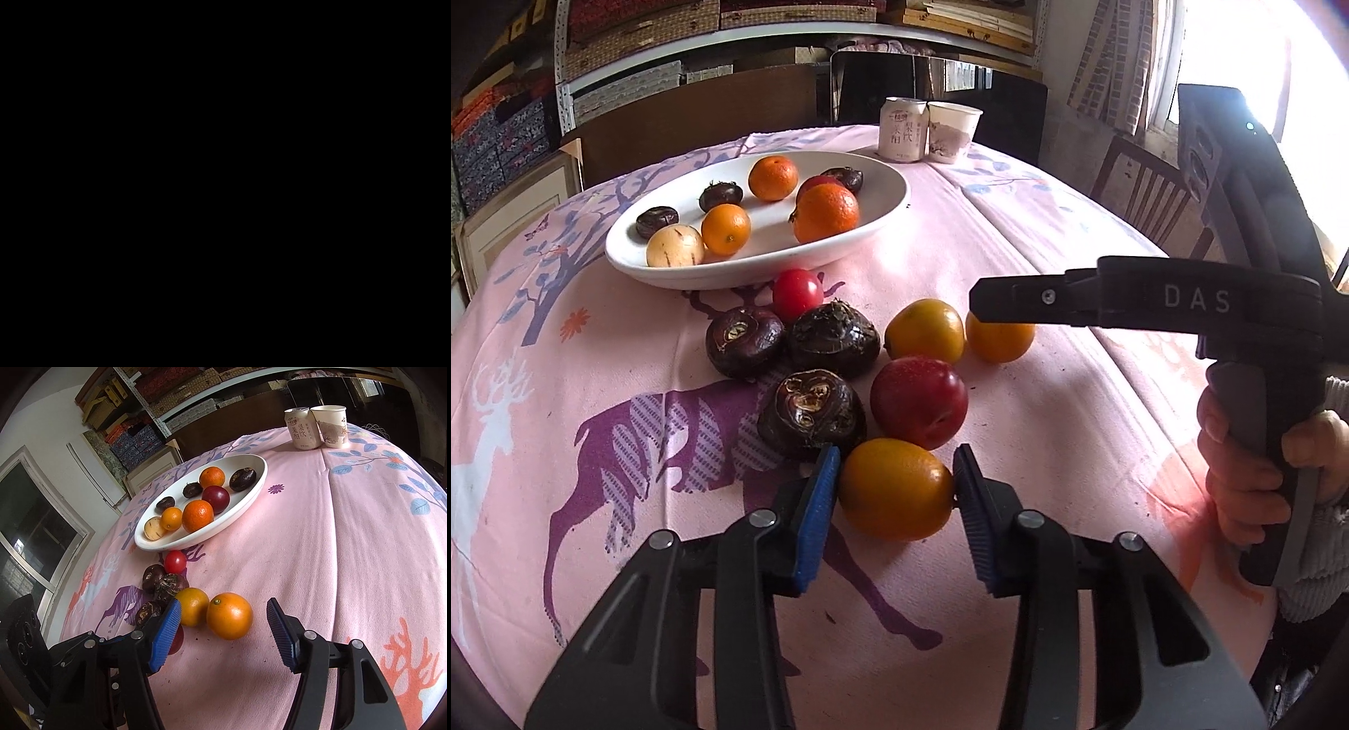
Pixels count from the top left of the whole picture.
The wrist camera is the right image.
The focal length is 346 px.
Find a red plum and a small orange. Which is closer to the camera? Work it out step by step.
Red plum: pixel (917, 401), depth ~ 12.3 cm
Small orange: pixel (895, 490), depth ~ 10.1 cm
Depths: 10.1 < 12.3
Closer: small orange
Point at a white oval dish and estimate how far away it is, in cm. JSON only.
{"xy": [766, 259], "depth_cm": 16.3}
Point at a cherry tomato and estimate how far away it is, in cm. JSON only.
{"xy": [797, 293], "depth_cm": 17.3}
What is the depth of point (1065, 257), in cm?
26.4
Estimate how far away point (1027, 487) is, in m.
0.13
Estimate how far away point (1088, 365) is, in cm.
18.3
